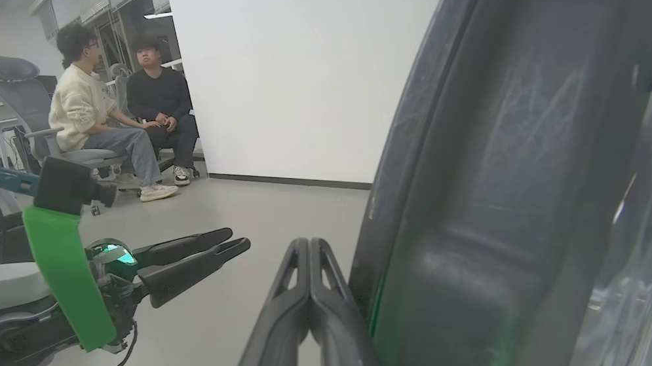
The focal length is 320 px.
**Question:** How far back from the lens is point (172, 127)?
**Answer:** 2.64 meters

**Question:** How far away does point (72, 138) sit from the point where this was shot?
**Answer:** 1.93 meters

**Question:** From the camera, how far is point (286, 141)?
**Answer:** 2.23 meters

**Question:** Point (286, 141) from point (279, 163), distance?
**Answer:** 0.18 meters

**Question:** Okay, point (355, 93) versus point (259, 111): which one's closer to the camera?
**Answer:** point (355, 93)

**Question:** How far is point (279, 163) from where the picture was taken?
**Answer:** 2.31 meters

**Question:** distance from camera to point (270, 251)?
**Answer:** 1.41 meters

